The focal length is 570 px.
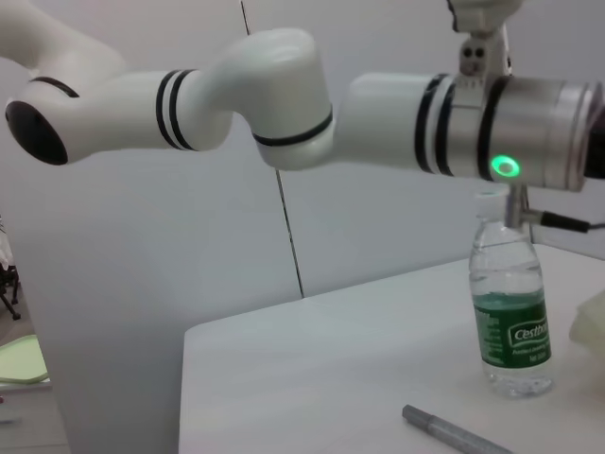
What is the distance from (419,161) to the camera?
38.2 centimetres

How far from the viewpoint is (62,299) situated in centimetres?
84.4

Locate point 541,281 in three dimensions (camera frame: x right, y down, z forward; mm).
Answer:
(196, 44, 486)

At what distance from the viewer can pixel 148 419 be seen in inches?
35.00

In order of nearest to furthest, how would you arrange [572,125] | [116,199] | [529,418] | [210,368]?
[572,125] → [529,418] → [210,368] → [116,199]

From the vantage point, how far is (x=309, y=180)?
902 millimetres

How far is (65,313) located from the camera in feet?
2.78

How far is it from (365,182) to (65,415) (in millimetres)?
579

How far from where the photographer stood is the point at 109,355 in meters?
0.87

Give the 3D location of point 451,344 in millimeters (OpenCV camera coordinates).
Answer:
(156, 127, 630)

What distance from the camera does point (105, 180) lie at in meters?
0.84

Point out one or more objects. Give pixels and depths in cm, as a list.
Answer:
- bottle [510, 323]: 48.0 cm

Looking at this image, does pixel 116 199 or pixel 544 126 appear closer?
pixel 544 126

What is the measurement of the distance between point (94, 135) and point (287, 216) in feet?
1.49

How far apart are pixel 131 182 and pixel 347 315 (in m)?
0.37

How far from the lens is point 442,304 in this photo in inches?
29.99

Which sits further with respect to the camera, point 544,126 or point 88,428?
point 88,428

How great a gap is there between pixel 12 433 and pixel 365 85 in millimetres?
1437
